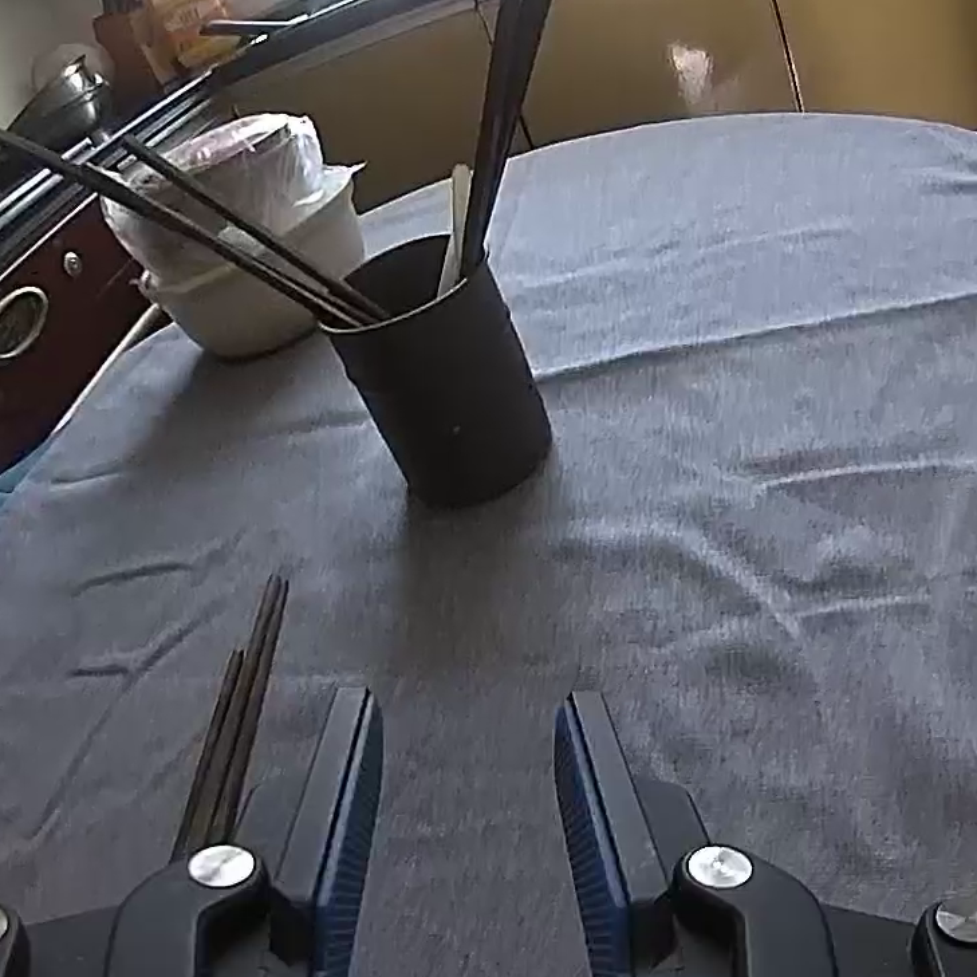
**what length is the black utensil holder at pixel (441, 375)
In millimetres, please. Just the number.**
127

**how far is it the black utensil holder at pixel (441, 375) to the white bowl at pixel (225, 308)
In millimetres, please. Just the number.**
284

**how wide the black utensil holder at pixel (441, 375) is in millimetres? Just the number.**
71

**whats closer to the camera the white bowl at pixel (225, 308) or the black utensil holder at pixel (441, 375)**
black utensil holder

